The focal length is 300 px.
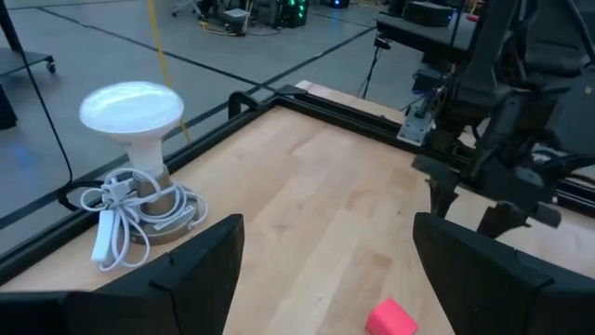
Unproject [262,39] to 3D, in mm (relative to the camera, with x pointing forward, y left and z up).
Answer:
(4130, 516, 1807)

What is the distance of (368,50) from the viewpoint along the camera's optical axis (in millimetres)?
4316

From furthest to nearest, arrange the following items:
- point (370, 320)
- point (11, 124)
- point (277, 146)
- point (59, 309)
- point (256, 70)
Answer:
point (256, 70), point (11, 124), point (277, 146), point (370, 320), point (59, 309)

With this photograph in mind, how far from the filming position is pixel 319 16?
5.582 meters

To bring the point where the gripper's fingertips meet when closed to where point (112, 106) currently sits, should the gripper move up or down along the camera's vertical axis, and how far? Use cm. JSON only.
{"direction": "up", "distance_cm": 8.0}

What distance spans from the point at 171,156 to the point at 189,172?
37 millimetres

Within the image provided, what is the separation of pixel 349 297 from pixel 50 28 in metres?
4.619

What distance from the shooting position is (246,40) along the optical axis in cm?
404.1

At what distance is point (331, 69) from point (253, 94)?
1226mm

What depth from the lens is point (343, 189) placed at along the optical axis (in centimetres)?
49.4

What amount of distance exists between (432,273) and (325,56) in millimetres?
4126

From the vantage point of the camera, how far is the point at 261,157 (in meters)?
0.533

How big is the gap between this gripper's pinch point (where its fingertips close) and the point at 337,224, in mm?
328

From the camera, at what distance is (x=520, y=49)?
0.352 meters

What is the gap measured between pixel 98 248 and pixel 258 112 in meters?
0.402

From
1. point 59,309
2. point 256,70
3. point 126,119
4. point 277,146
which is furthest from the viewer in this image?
point 256,70

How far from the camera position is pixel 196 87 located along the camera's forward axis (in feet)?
9.032

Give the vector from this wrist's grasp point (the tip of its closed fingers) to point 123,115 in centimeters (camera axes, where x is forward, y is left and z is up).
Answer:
(16.8, 17.5, 7.0)

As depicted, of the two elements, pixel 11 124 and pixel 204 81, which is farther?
pixel 204 81

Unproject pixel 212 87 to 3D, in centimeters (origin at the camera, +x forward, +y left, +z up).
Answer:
(279.8, 81.6, 78.1)

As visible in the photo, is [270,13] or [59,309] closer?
[59,309]

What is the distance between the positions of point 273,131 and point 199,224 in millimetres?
270

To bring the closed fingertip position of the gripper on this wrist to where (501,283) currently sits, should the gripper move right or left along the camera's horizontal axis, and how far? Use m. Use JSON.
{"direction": "right", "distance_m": 0.034}

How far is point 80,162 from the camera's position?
1747 millimetres

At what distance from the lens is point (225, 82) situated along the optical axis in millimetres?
2928

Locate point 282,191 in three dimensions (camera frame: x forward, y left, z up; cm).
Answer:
(47.1, 2.8, -3.2)

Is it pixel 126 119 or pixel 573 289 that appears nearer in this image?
pixel 573 289
